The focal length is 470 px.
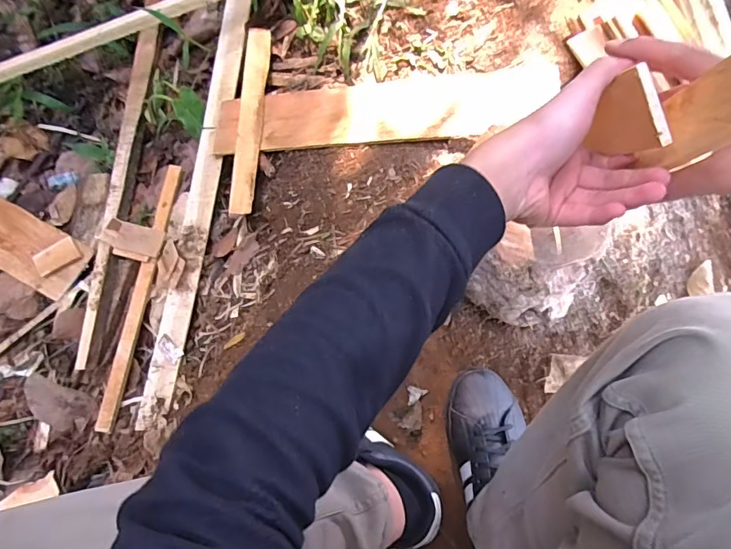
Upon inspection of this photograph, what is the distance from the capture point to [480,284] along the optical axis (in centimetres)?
52.7

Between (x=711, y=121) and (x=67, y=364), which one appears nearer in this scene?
(x=711, y=121)

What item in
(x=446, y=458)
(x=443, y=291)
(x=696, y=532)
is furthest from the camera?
(x=446, y=458)

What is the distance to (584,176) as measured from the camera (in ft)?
1.160

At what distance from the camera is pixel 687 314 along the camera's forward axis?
0.231m

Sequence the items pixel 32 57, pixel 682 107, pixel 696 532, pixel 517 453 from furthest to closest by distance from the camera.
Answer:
pixel 32 57, pixel 517 453, pixel 682 107, pixel 696 532

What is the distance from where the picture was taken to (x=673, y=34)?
2.200 feet

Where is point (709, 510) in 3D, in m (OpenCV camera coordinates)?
(0.142, 0.097, 0.194)

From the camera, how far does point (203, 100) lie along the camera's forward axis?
853mm

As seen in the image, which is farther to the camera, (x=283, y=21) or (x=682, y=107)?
(x=283, y=21)

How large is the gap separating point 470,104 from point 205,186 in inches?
17.80

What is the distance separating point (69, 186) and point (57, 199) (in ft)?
0.107

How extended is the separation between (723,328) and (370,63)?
0.677 metres

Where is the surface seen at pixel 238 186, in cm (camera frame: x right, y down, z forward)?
(-19.9, -13.8, 73.8)

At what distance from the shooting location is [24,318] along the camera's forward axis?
0.774 meters

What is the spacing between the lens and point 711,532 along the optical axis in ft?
0.638

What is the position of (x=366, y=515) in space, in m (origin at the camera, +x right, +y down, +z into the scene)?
(0.001, 0.223, 0.435)

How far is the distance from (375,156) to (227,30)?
430 millimetres

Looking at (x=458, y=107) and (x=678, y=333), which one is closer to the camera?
(x=678, y=333)

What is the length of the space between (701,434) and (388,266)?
0.155m

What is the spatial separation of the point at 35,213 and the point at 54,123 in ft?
0.642

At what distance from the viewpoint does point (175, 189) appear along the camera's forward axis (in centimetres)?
83.1

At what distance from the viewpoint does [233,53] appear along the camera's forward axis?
0.857 m
